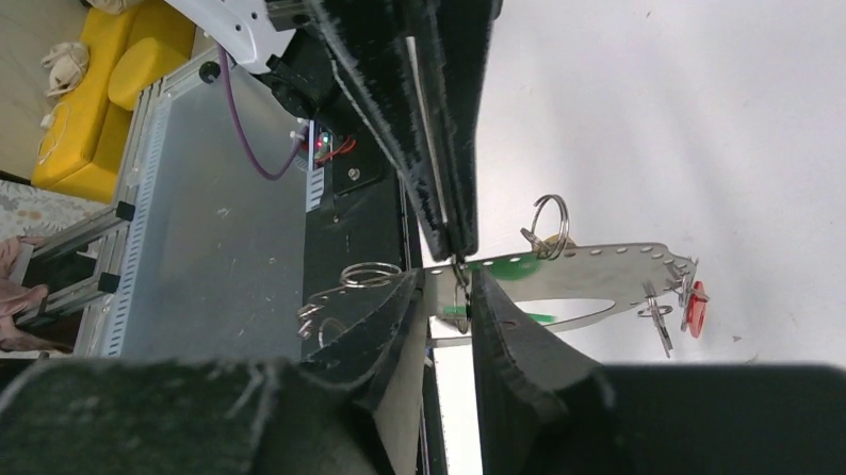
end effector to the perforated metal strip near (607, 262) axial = 2.4 cm
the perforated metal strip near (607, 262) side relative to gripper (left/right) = right
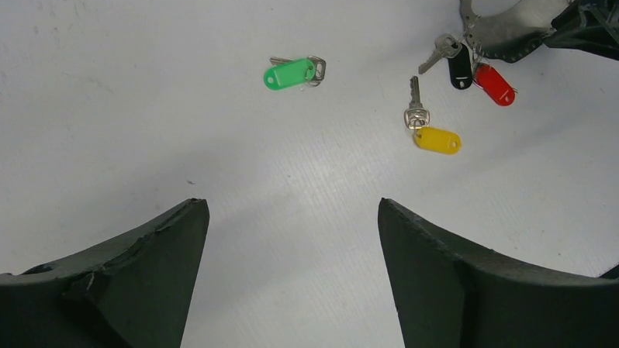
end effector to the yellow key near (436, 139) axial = 14.9 cm
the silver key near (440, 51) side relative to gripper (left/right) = right
